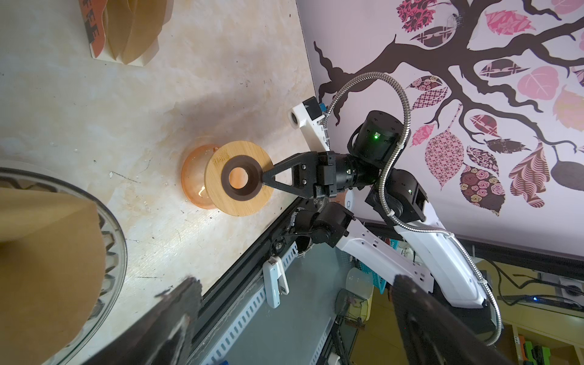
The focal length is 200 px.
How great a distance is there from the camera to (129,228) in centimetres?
27.5

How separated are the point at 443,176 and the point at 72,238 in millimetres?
737

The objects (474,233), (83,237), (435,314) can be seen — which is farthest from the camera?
(474,233)

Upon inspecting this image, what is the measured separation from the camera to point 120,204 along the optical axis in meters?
0.267

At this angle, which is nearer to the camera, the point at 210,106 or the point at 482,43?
the point at 210,106

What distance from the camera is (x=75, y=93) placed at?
0.764 feet

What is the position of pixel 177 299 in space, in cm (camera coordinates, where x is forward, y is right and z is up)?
(7.8, -4.5, -4.5)

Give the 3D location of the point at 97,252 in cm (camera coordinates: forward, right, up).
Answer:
(11.6, -11.3, -4.2)

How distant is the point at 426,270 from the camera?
411 mm

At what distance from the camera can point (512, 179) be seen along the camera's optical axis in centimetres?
50.7

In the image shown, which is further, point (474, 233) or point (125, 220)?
point (474, 233)

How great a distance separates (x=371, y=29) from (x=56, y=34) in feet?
1.966

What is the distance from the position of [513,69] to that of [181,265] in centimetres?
73.5

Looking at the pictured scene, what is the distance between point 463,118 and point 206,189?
1.992ft

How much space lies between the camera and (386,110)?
0.606m

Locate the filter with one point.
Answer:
[47,268]

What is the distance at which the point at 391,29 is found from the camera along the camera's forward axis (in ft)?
1.687

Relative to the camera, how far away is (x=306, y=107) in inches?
12.26
